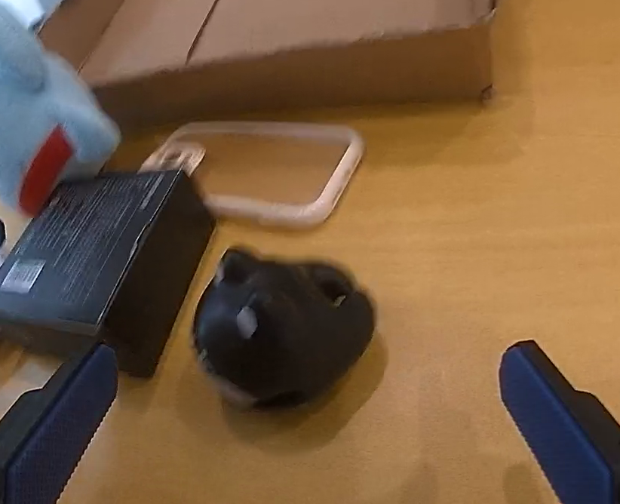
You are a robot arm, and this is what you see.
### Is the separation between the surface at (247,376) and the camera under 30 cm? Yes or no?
Yes

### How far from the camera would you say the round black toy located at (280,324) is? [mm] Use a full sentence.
From the viewpoint of this photo, the round black toy located at (280,324) is 145 mm away.

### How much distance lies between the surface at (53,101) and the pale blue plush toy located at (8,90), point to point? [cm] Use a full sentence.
The distance of the surface at (53,101) from the pale blue plush toy located at (8,90) is about 3.4 cm.

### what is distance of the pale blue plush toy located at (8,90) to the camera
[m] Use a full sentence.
The pale blue plush toy located at (8,90) lies at roughly 0.233 m from the camera.

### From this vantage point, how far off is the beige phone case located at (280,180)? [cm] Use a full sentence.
The distance from the camera to the beige phone case located at (280,180) is 27.2 cm.

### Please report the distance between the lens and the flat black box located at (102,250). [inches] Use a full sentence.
The flat black box located at (102,250) is at a depth of 8.1 in.

